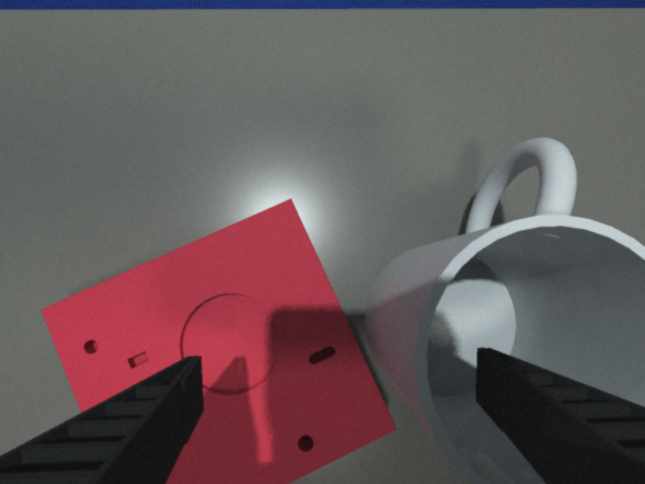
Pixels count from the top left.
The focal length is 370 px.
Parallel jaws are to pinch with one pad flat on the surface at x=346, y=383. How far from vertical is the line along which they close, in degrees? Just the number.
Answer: 0
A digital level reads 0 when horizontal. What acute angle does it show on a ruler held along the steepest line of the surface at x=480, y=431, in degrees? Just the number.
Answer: 90
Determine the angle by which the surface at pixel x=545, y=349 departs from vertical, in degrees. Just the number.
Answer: 0
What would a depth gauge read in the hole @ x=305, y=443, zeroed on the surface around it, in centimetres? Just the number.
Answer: 1.2
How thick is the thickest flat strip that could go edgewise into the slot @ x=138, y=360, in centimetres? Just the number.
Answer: 0.5
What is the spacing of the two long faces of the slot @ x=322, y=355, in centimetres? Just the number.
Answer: 0.5
